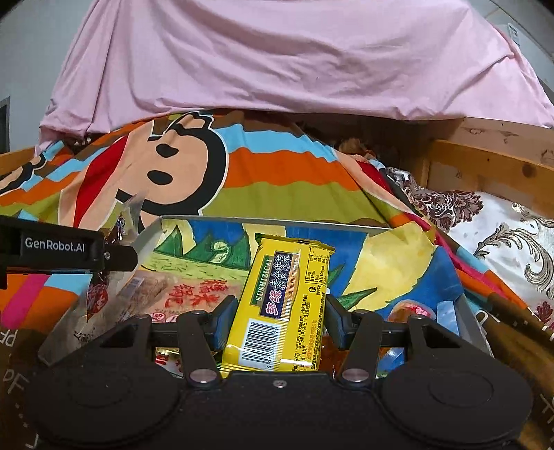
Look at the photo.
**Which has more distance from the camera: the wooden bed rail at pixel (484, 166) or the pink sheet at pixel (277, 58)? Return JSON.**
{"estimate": "pink sheet"}

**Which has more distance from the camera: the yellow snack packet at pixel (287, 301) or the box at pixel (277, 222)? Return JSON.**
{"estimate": "box"}

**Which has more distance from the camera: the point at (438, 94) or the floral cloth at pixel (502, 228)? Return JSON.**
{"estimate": "point at (438, 94)"}

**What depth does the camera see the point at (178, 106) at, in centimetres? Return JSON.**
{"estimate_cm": 52.5}

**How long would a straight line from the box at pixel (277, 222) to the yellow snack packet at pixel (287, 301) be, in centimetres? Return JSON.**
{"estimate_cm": 19.1}

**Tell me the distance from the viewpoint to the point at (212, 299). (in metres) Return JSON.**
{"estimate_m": 0.203}

